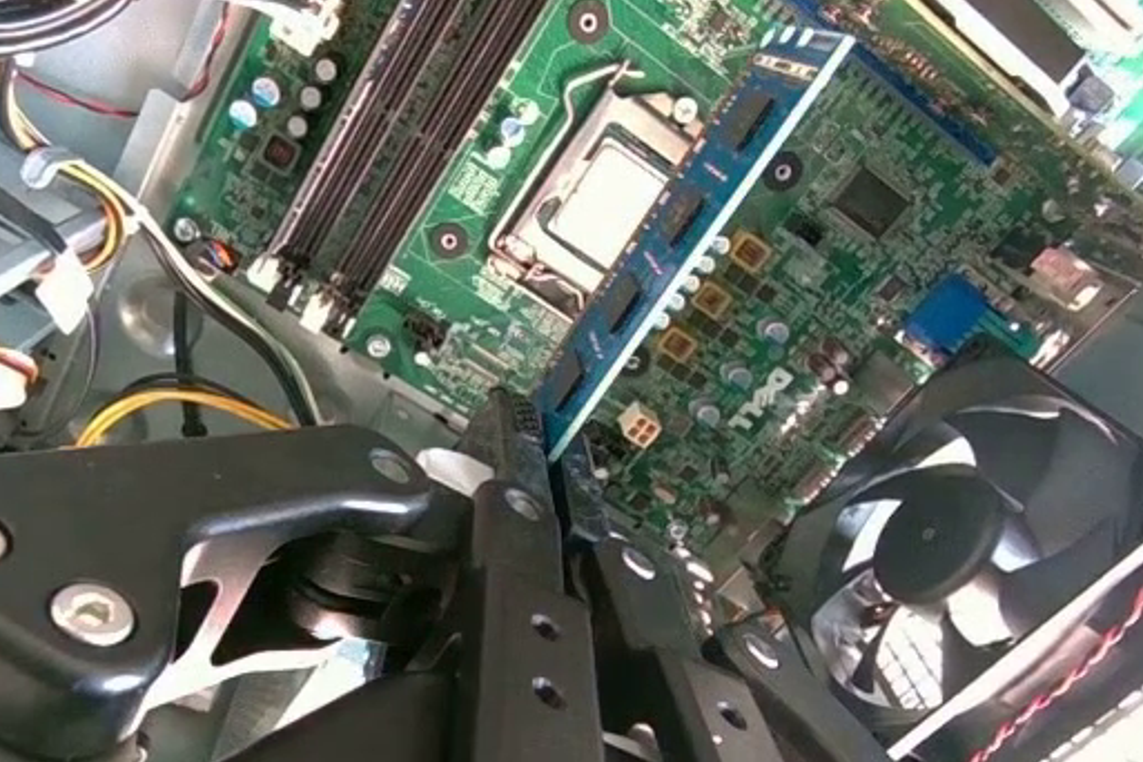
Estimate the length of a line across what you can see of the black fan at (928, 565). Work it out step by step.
Real span: about 8.8 cm
Edge pixels: (827, 667), (1085, 409)
Span in pixels = sqrt((1085 - 827)^2 + (667 - 409)^2) = 365 px
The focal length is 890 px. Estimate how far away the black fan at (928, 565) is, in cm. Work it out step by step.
Depth = focal length * real span / span in pixels = 890 * 8.8 / 365 = 21.5 cm
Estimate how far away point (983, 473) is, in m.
0.22
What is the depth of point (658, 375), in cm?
30.6
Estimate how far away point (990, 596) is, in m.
0.21
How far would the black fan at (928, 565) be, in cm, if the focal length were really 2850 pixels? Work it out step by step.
Depth = focal length * real span / span in pixels = 2850 * 8.8 / 365 = 68.7 cm
